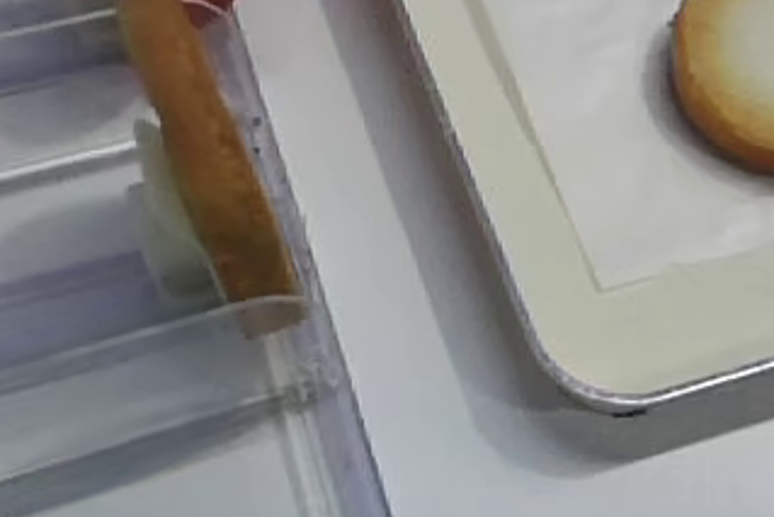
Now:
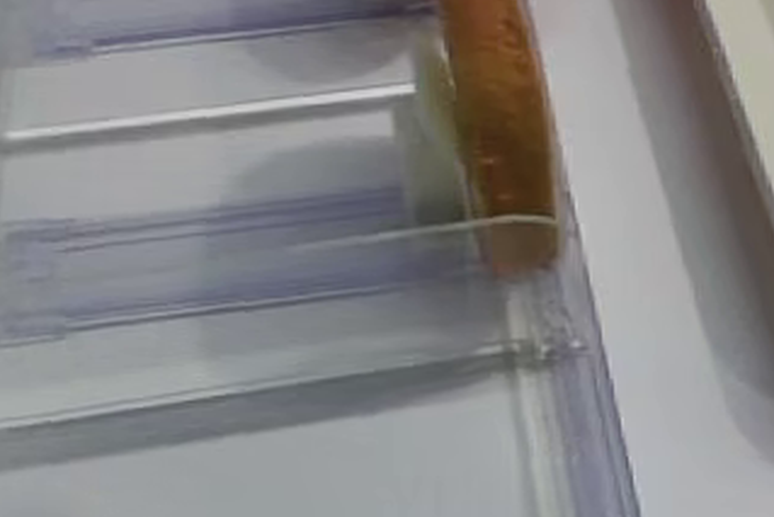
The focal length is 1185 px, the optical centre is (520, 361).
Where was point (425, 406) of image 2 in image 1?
[202, 462]
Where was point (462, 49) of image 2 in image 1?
[183, 169]
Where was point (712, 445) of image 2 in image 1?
[464, 460]
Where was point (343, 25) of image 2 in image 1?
[67, 79]
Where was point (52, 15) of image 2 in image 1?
out of view
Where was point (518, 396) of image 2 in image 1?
[287, 439]
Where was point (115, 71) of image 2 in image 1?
out of view
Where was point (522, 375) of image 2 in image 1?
[288, 417]
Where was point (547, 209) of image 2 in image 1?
[288, 288]
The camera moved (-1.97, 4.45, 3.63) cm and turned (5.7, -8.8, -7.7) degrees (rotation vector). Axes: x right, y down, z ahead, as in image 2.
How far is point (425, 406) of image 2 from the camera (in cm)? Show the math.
Match in image 1: (202, 462)
Lens distortion: small
With the camera's turn undone = (202, 462) rotated by (-5.7, 8.8, 7.7) degrees = (370, 546)
Shift in y = 546 - 406 = 140 px
Pixels from centre = 546 - 361 = 185 px
Depth = (focal length * move down - pixels from centre * move ahead) / shift = (1185 * 4.45 - 185 * 3.63) / 140 = (5273.25 - 671.55) / 140 = 4601.7 / 140 = 32.9 cm
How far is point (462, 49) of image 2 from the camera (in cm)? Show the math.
Match in image 1: (183, 169)
Lens distortion: small
With the camera's turn undone = (183, 169) rotated by (-5.7, 8.8, 7.7) degrees = (395, 263)
Shift in y = 263 - 49 = 214 px
Pixels from centre = 263 - 361 = -98 px
Depth = (focal length * move down - pixels from centre * move ahead) / shift = (1185 * 4.45 - (-98) * 3.63) / 214 = (5273.25 - (-355.74)) / 214 = 5628.99 / 214 = 26.3 cm
